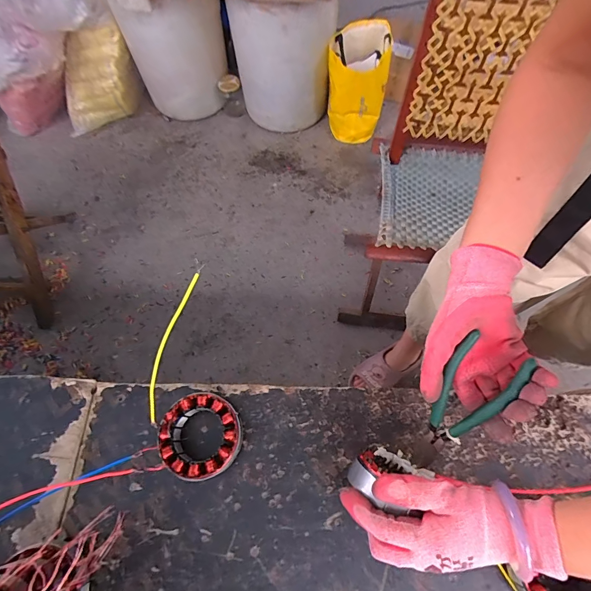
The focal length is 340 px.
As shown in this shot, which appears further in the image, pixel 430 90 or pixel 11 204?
pixel 11 204

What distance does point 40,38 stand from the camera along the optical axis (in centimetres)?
116.3

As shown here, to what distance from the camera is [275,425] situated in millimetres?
400

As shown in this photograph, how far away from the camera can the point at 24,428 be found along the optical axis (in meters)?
0.40

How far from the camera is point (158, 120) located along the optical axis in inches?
53.32

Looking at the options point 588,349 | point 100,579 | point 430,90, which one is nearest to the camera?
point 100,579

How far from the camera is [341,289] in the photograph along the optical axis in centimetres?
107.8

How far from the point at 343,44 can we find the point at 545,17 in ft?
2.31

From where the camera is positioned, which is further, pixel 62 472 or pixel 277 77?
pixel 277 77

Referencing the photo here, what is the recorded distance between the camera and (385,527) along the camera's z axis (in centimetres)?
27.2

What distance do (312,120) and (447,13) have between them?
803 millimetres

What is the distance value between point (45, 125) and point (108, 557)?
158.8 centimetres

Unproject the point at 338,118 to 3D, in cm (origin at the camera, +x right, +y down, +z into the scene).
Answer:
(15.6, -64.2, 127.1)

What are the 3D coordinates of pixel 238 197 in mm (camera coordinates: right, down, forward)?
(-203, -346, 1233)

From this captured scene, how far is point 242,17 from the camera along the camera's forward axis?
968 mm

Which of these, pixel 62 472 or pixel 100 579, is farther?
pixel 62 472

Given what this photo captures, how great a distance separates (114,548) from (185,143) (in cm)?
131.3

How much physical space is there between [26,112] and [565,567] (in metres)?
1.79

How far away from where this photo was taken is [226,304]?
106.2 centimetres

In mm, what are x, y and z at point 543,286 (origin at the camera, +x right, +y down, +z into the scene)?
(359, -13, 501)

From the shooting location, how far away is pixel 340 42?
3.712ft

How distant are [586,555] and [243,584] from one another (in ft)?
0.97

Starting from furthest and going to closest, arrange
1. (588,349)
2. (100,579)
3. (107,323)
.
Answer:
(107,323), (588,349), (100,579)
